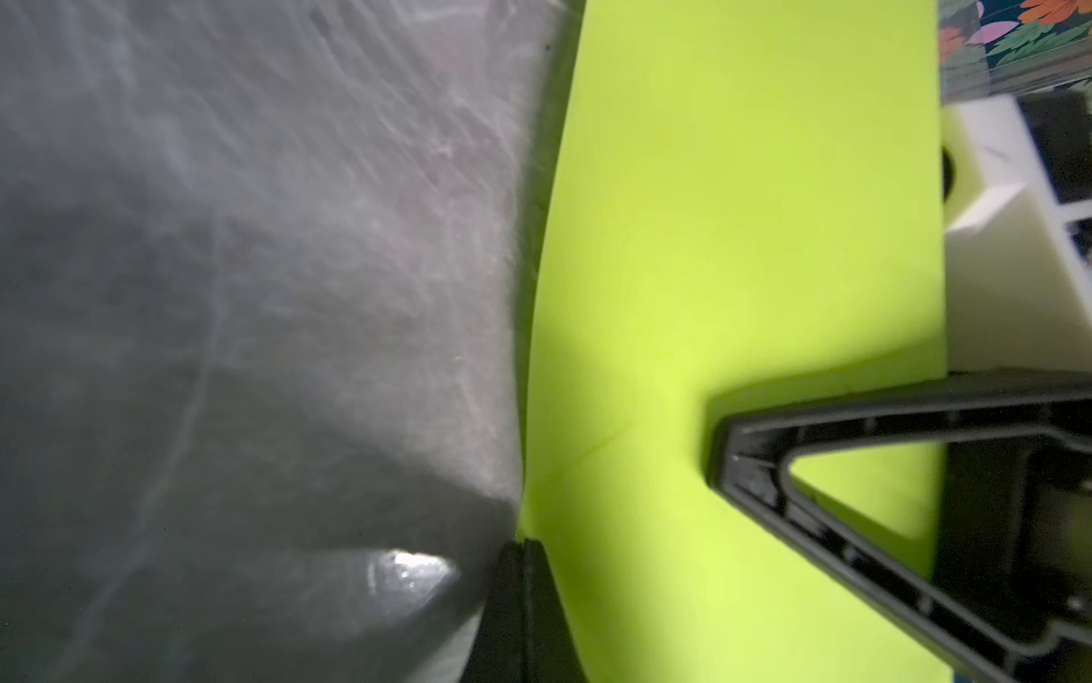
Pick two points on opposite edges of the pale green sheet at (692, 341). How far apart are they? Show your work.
Physical span ≈ 10.0 cm
Edge pixels: (532, 341), (943, 341)
Apparent span = 943 − 532 = 411 px
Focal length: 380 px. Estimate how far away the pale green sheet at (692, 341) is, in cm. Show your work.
Depth = focal length × physical span ÷ apparent span = 380 × 10.0 ÷ 411 = 9.2 cm
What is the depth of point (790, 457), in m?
0.091
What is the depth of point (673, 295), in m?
0.097
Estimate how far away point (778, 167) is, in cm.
9.8
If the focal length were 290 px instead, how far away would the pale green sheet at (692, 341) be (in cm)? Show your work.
Depth = focal length × physical span ÷ apparent span = 290 × 10.0 ÷ 411 = 7.1 cm
